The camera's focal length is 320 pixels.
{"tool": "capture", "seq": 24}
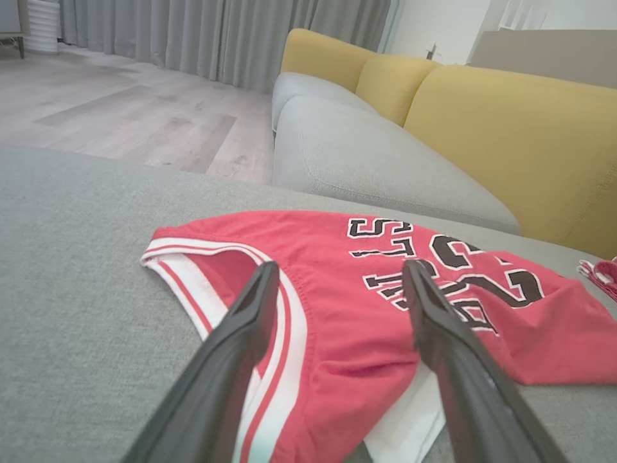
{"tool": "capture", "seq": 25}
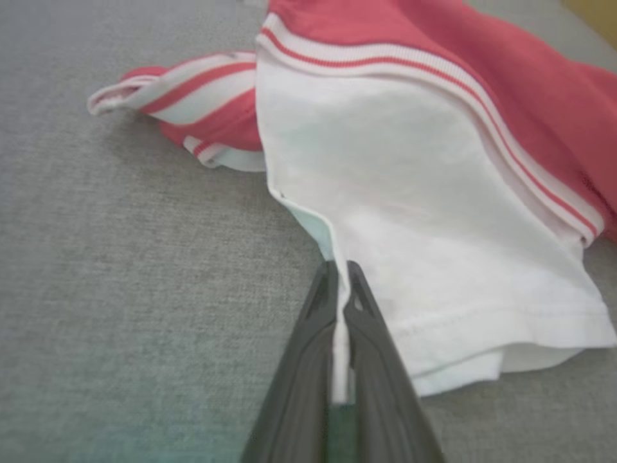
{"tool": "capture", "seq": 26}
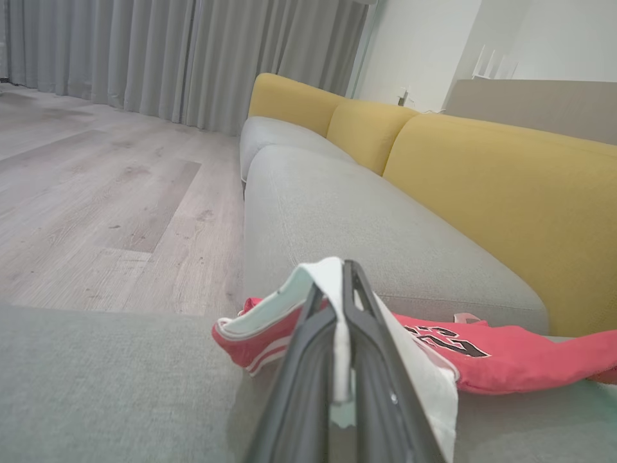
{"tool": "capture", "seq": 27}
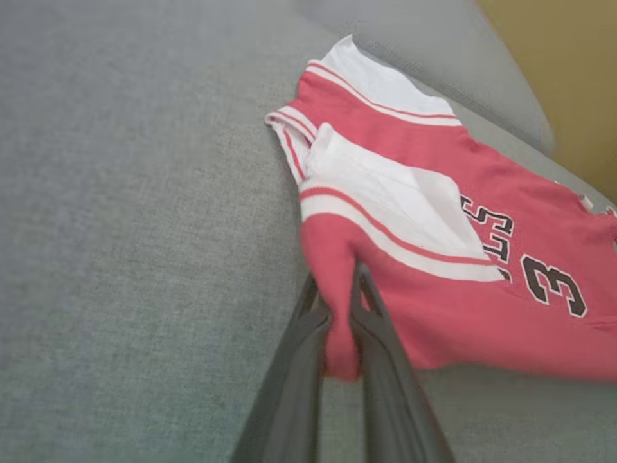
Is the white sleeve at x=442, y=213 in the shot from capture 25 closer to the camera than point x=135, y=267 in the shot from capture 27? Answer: yes
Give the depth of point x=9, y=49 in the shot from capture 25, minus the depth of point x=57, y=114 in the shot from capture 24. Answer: -1.34 metres
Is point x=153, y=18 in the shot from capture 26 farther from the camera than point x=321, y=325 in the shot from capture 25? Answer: yes
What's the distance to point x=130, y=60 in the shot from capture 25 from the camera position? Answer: 0.16 metres
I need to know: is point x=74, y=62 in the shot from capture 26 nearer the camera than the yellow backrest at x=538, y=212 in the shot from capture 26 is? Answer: no
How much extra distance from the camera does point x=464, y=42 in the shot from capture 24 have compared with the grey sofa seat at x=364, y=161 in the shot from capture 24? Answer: 1.03 metres
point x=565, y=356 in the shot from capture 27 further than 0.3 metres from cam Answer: no
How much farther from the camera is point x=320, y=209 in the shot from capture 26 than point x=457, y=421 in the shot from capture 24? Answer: 0.60 metres
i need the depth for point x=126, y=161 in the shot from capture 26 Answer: 1.78 metres
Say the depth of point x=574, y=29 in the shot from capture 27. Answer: 0.73 metres
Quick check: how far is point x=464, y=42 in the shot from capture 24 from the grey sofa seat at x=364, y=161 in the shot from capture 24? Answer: 1.58 metres
